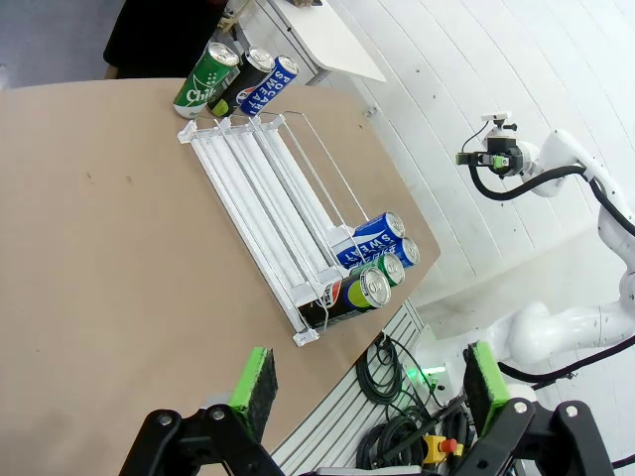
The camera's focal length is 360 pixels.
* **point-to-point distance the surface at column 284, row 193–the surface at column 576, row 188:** 167 centimeters
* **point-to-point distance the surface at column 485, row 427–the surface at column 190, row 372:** 37 centimeters
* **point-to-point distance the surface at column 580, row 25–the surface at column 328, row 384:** 196 centimeters
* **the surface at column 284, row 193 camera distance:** 63 centimeters
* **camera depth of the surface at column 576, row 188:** 151 centimeters
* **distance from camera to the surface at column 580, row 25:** 119 centimeters
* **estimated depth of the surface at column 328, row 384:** 53 centimeters
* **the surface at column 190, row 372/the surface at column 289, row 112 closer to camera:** the surface at column 190, row 372
